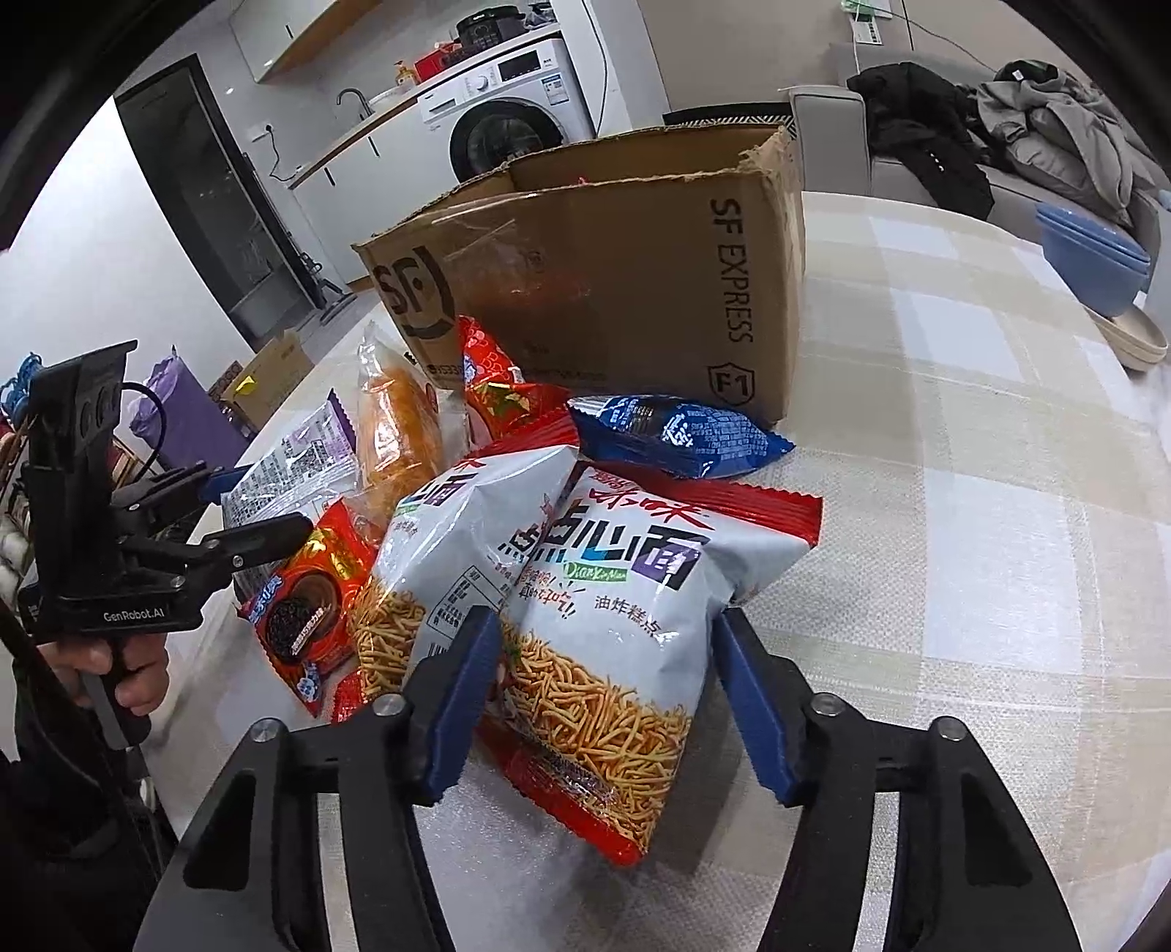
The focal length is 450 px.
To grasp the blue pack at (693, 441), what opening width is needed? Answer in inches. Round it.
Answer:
Probably around 1 in.
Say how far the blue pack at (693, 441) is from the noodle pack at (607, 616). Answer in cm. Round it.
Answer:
They're about 7 cm apart.
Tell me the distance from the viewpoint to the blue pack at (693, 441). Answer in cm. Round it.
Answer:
Looks like 15 cm.
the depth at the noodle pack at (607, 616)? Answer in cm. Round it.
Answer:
I'd say 11 cm.
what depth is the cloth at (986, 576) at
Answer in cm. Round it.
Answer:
Depth: 12 cm.
